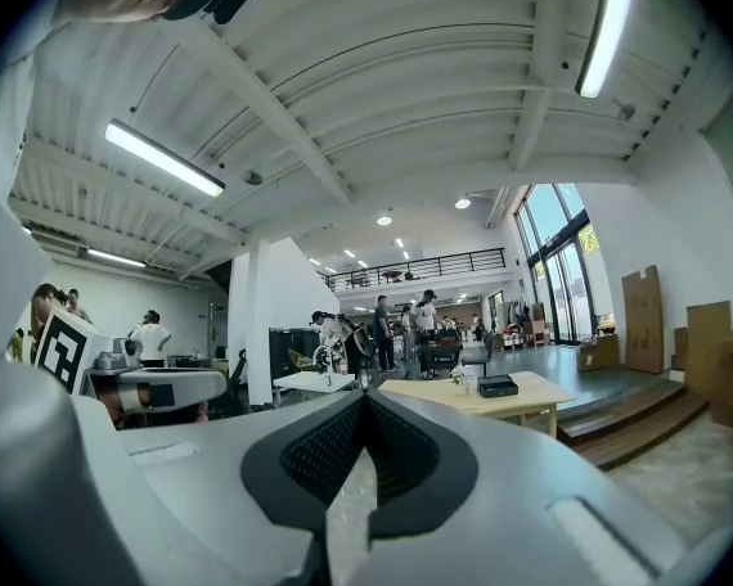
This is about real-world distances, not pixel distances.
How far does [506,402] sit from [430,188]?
1.99 m

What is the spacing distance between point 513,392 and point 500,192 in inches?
231.08

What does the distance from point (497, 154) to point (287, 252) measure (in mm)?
4139

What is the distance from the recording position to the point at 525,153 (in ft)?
4.06

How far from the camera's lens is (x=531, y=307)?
4769 mm

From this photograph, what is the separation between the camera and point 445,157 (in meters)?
1.63

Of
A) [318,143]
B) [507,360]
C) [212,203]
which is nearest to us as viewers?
[318,143]

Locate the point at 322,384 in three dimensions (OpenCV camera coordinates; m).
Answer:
(-0.412, 0.846, 1.672)

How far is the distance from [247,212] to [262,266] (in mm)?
768

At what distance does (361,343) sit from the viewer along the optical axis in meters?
2.88

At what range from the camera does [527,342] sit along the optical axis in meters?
4.51

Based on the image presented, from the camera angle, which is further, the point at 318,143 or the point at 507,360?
the point at 507,360

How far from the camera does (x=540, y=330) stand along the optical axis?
13.630ft

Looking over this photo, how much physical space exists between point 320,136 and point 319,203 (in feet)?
3.03

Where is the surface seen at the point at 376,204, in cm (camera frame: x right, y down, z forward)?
(10.3, -97.0, 204.1)

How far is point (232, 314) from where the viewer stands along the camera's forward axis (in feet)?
9.40

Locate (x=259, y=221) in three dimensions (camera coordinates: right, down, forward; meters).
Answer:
(-1.546, -1.032, 2.536)

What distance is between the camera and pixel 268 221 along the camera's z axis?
2562mm

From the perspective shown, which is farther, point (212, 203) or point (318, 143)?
point (212, 203)

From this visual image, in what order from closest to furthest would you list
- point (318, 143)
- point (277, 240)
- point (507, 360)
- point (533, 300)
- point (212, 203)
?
1. point (318, 143)
2. point (212, 203)
3. point (277, 240)
4. point (507, 360)
5. point (533, 300)

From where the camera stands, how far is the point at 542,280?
442.9cm

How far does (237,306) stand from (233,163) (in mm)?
2253

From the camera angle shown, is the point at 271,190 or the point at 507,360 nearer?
the point at 271,190
